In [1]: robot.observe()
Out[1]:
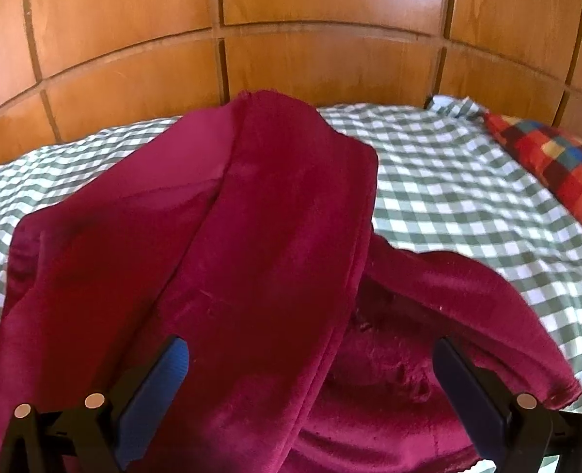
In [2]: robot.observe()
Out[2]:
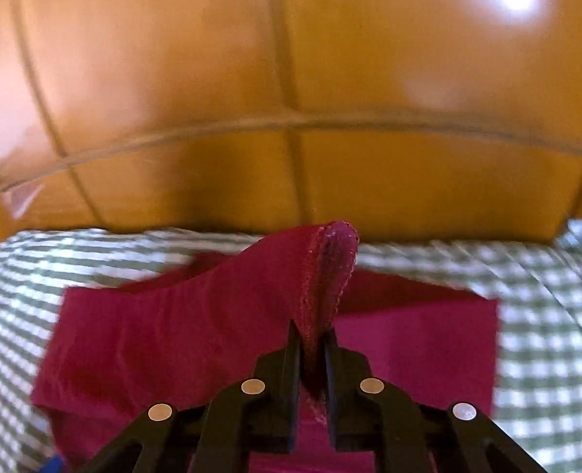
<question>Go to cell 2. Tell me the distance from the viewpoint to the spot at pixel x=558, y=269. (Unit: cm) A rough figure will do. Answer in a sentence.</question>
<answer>The spot at pixel x=558, y=269 sits about 24 centimetres away.</answer>
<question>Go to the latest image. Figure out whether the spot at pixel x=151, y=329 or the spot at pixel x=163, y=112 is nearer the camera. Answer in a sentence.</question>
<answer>The spot at pixel x=151, y=329 is the nearer one.</answer>
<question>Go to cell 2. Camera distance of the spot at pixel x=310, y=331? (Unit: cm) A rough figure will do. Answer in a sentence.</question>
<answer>The depth is 10 centimetres.</answer>
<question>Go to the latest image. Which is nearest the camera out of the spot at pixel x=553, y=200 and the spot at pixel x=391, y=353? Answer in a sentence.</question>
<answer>The spot at pixel x=391, y=353 is nearer.</answer>
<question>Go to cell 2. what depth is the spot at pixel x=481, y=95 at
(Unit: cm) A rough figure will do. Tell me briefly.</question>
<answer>Approximately 22 centimetres.</answer>
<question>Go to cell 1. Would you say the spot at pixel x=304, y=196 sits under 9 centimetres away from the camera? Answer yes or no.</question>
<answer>No.</answer>
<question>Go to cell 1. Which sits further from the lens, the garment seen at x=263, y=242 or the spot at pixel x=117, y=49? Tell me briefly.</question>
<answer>The spot at pixel x=117, y=49, I'd say.</answer>
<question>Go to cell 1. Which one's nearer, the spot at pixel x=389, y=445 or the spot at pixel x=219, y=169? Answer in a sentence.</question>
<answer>Pretty sure it's the spot at pixel x=389, y=445.</answer>
